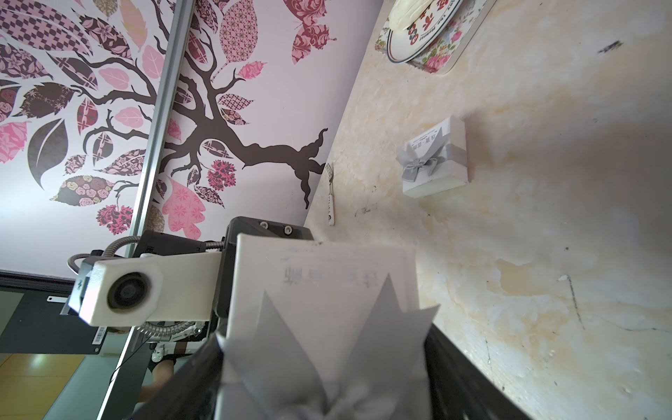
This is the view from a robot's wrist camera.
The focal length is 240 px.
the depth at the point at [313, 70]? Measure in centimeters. 67 cm.
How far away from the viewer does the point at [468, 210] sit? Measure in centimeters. 27 cm.
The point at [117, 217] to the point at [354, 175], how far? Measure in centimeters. 63 cm.
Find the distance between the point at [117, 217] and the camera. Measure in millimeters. 622 mm.
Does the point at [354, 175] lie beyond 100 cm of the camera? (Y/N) N.
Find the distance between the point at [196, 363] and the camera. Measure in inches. 3 in.
